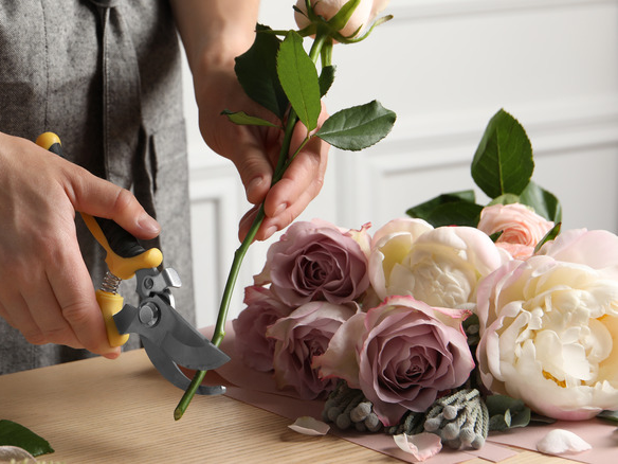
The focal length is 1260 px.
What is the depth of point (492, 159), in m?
0.96
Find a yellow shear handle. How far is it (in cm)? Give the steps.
Location: (112, 257)
Edge pixels: (51, 132), (127, 340)
Apparent size = sqrt((127 - 51)**2 + (340 - 132)**2) = 221 px
True size ~ 14.4 cm
Distance from the camera = focal length * true size / apparent size = 1260 * 14.4 / 221 = 82.1 cm
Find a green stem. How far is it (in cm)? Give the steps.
Location: (243, 246)
Edge pixels: (180, 417), (323, 39)
Apparent size = sqrt((323 - 180)**2 + (417 - 39)**2) = 404 px
True size ~ 26.8 cm
Distance from the camera = focal length * true size / apparent size = 1260 * 26.8 / 404 = 83.6 cm
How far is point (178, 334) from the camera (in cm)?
79.6
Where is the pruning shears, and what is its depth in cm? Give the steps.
Location: (152, 302)
Edge pixels: (40, 137), (205, 393)
Apparent size = sqrt((205 - 40)**2 + (393 - 137)**2) = 305 px
True size ~ 19.5 cm
Distance from the camera = focal length * true size / apparent size = 1260 * 19.5 / 305 = 80.6 cm
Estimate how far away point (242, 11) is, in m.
1.09
